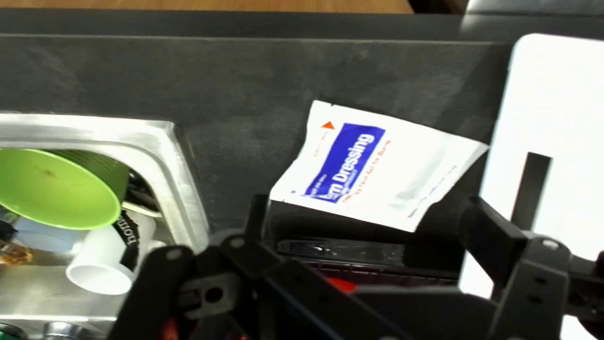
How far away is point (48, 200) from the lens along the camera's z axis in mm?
392

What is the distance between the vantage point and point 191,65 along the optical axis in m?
0.212

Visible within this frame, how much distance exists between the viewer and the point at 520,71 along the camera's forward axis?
17.6cm

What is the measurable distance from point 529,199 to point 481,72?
0.081 metres

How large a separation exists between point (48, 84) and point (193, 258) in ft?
0.632

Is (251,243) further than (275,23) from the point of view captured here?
No

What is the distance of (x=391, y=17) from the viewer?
0.206 metres

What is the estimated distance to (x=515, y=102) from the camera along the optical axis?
180 millimetres

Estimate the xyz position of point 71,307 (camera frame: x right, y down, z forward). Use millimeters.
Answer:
(-340, 201, 508)

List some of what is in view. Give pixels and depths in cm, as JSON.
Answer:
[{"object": "dark counter", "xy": [250, 85], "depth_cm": 22.2}]

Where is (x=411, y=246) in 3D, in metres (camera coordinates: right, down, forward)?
(0.100, 0.071, 0.320)

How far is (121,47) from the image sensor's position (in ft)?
0.668

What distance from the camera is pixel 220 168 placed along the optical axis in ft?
0.913

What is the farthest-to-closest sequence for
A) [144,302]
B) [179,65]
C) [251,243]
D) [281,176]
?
[281,176]
[179,65]
[251,243]
[144,302]

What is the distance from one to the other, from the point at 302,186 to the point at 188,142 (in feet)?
0.301

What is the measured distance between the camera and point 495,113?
234mm

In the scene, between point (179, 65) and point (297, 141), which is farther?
point (297, 141)

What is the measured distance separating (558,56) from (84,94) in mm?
275
